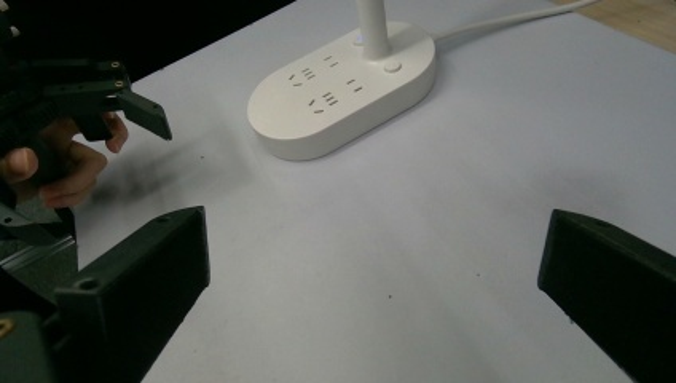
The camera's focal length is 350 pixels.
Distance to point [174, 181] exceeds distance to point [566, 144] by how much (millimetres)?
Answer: 70 mm.
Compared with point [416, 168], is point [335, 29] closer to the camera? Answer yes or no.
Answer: No.
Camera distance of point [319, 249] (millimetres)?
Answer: About 254 mm.
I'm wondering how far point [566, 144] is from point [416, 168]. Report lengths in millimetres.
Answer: Approximately 110 mm.
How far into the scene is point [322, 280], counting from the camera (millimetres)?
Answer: 241 mm, roughly.
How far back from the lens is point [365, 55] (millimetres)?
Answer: Roughly 305 mm from the viewpoint.
